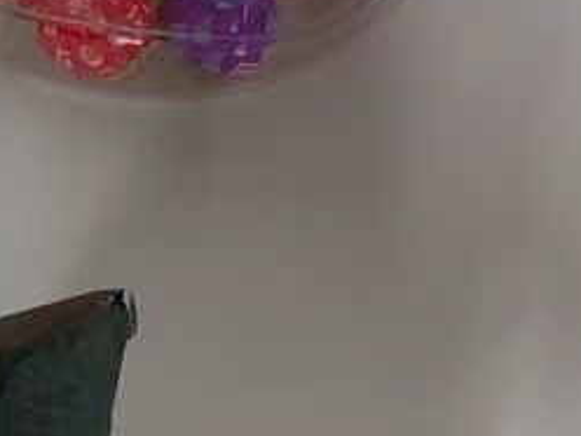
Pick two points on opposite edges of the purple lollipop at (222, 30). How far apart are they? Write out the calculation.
Actual size ≈ 2.1 cm
Opposite edges: (167, 30), (277, 30)
Size in pixels = 277 - 167 = 110 px
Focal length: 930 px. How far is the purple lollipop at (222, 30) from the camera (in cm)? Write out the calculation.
Distance = focal length · actual size / size in pixels = 930 · 2.1 / 110 = 17.8 cm
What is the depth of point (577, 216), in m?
0.191
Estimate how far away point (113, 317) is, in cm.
9.7
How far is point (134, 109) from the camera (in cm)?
18.4
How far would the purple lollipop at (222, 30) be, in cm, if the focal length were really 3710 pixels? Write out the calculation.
Distance = focal length · actual size / size in pixels = 3710 · 2.1 / 110 = 70.8 cm
